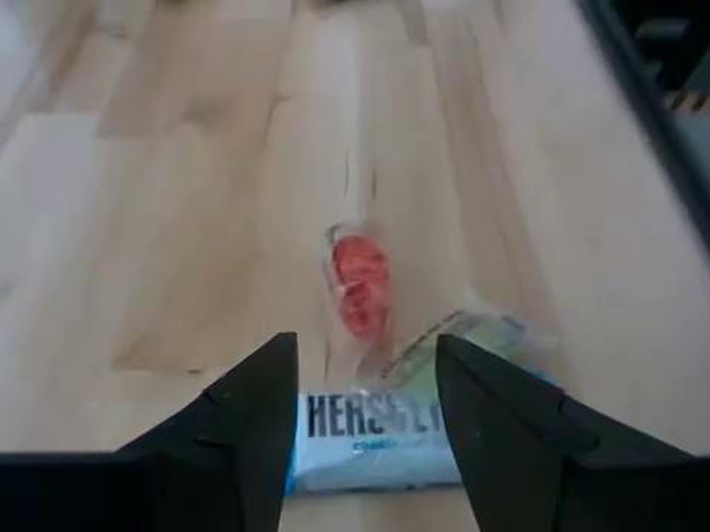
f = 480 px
In this picture, how far from the camera is point x=213, y=269? ~190 mm.
Work out how far point x=317, y=407 is from the camera's viewpoint. ~151 mm.
Range to point x=664, y=117? ~246 mm.
Which one is farther, camera-wise: point x=410, y=138 or point x=141, y=315? Point x=410, y=138.
Seen from the camera, which is farther off, point x=408, y=246 or point x=564, y=358? Point x=408, y=246.
